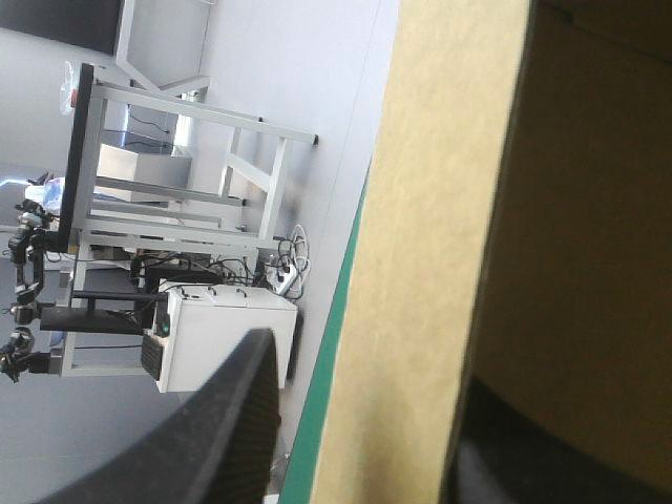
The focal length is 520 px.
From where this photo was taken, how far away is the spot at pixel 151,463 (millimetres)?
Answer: 69
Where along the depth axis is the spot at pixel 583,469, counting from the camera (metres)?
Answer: 0.06
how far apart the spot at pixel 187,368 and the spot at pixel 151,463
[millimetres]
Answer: 2514
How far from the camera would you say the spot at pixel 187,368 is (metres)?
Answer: 2.42
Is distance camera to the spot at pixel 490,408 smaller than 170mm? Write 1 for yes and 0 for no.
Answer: 1
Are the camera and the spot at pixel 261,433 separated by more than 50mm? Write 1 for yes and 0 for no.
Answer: 1
